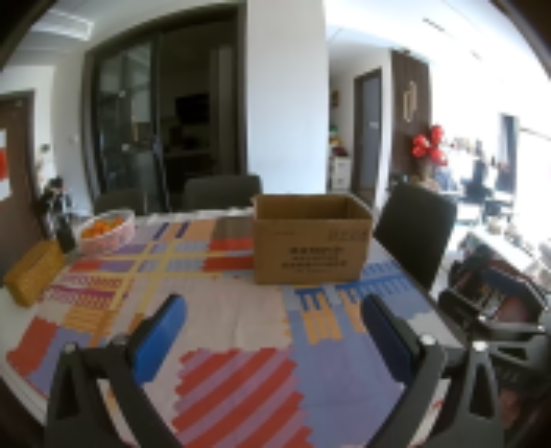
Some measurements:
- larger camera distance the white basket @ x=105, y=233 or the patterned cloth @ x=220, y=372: white basket
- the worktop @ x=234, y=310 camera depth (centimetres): 36
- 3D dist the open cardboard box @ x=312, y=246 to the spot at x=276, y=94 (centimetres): 130
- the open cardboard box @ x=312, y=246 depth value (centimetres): 38
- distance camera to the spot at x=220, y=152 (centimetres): 160
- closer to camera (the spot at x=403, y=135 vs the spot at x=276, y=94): spot at x=276, y=94
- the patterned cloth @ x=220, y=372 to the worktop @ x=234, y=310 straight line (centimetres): 13
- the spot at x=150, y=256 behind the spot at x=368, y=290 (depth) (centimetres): 11
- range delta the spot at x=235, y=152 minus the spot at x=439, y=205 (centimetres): 88
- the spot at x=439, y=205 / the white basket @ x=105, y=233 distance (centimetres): 116
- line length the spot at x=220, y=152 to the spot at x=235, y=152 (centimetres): 17
